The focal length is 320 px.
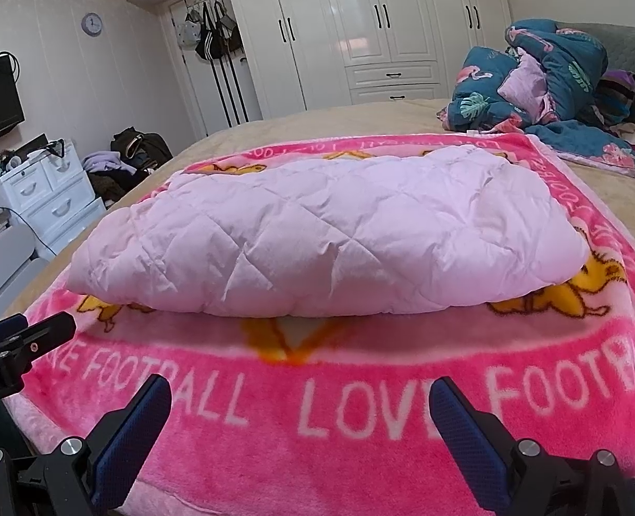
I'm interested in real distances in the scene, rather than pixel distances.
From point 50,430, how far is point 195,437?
0.568 feet

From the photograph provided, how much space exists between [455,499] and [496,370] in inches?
4.25

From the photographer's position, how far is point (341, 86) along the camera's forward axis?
247.3cm

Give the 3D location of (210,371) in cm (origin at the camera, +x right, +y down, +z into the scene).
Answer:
(-10.0, 10.5, 27.3)

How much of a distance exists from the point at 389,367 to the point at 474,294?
9.3 cm

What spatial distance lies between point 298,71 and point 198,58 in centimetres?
134.5

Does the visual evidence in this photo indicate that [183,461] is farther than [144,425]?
Yes

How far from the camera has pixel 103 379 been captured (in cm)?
27.5

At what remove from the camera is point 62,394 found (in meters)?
0.26

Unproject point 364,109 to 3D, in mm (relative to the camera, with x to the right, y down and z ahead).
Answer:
(246, -770, 1512)

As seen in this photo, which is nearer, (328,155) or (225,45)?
(328,155)

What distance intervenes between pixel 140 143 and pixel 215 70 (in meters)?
1.49

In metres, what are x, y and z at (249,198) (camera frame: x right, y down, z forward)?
(-0.071, -0.063, 0.327)

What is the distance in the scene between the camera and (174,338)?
0.32m

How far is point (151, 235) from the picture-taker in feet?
1.05

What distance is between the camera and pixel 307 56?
2.33 meters

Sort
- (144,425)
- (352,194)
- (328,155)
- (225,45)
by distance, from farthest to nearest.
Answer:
1. (225,45)
2. (328,155)
3. (352,194)
4. (144,425)

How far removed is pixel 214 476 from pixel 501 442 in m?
0.20

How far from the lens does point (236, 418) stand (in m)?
0.23

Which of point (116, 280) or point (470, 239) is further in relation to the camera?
point (116, 280)

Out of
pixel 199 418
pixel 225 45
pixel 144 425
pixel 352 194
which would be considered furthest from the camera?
pixel 225 45

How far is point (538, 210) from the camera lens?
0.23 meters

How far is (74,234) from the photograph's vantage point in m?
1.35
